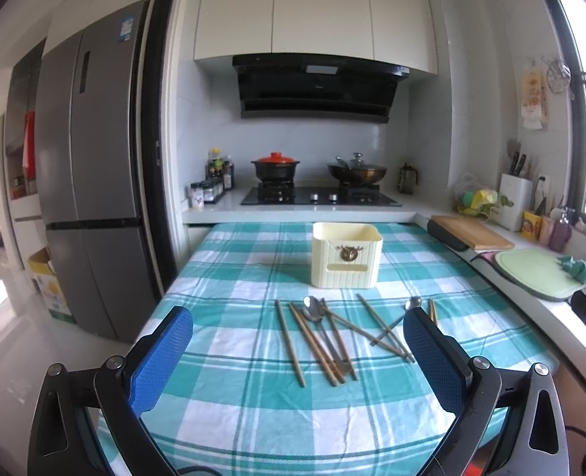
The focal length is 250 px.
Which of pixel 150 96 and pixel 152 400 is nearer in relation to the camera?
pixel 152 400

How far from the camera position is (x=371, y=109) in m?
1.29

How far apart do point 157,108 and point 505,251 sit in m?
1.32

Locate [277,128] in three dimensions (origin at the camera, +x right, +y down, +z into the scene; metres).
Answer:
(-0.094, -0.661, 1.413)

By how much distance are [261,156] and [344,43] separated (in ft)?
2.72

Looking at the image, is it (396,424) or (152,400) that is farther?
(396,424)

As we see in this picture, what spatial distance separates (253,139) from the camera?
1431 mm

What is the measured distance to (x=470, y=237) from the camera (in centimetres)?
68.0

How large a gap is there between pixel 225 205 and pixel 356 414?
97.9 centimetres

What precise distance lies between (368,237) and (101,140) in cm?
112.8

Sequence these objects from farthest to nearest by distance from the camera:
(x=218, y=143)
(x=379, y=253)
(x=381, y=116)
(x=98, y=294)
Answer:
(x=218, y=143)
(x=381, y=116)
(x=98, y=294)
(x=379, y=253)

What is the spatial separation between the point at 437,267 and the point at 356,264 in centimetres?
30.8

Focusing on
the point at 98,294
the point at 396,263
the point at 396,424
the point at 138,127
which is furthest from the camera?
the point at 98,294

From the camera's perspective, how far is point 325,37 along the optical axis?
2.962 ft

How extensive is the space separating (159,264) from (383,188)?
138.0cm

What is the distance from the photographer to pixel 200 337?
41.7 centimetres

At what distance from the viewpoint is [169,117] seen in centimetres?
79.3

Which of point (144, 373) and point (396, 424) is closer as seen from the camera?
point (144, 373)

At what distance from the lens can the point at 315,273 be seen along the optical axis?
58.1cm

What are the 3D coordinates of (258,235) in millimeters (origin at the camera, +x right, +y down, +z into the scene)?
(-125, -10, 910)

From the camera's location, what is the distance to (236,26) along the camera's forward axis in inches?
33.89

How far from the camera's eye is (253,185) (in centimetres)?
152.3

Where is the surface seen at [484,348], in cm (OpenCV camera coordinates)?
(36.9, 21.6, 34.4)
